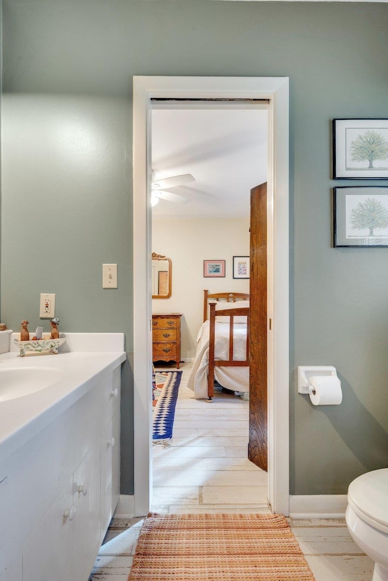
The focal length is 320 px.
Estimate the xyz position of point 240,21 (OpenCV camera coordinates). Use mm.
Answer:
(229, -1330, 1566)

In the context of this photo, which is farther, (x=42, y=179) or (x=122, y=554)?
(x=42, y=179)

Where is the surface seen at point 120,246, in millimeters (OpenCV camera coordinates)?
(-367, -222, 1581)

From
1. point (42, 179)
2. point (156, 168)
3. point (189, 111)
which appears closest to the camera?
point (42, 179)

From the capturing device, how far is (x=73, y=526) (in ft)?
3.14

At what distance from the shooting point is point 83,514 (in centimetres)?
104

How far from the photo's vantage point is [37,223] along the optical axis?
1592mm

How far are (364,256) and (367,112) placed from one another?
2.39ft

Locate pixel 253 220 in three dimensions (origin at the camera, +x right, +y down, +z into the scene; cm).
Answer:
(41, -48, 217)

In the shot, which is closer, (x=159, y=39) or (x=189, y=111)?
(x=159, y=39)

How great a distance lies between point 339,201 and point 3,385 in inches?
66.0

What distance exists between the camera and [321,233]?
1.60 metres

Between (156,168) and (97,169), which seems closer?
(97,169)

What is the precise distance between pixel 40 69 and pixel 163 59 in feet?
2.00

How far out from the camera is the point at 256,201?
212 centimetres

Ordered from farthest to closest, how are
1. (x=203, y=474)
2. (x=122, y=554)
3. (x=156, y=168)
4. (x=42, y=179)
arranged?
(x=156, y=168) → (x=203, y=474) → (x=42, y=179) → (x=122, y=554)

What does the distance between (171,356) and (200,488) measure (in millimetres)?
3133

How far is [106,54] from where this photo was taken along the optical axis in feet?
5.14

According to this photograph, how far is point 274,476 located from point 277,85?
1.94 m

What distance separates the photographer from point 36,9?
5.12ft

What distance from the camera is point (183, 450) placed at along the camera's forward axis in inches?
87.8

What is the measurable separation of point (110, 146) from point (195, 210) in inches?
138

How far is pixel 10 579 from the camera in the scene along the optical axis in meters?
0.63
